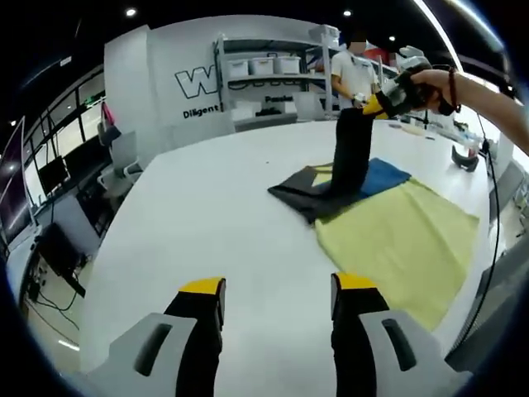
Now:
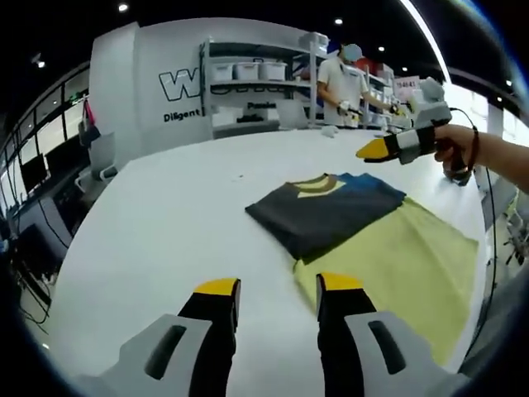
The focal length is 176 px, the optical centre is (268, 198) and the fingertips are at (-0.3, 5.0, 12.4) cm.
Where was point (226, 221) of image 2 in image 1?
[249, 206]
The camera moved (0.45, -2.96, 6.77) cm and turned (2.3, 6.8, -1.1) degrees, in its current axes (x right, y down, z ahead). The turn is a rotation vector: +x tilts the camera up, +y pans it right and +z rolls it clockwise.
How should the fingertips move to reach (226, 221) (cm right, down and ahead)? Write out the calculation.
Match in image 1: (249, 206)
Lens distortion: small
With the camera's turn undone = (249, 206) rotated by (-2.3, -6.8, 1.1) degrees = (227, 213)
Disparity in y = 213 - 221 = -8 px, too small to triangulate
Depth ≈ 28.8 cm
Right of the camera ≈ -7.2 cm
Down from the camera ≈ 3.8 cm
Offset = (right, down, depth) - fingertips = (-7.2, 3.8, 28.8) - (-0.3, 5.0, 12.4) = (-6.9, -1.2, 16.4) cm
Between the fingers? no
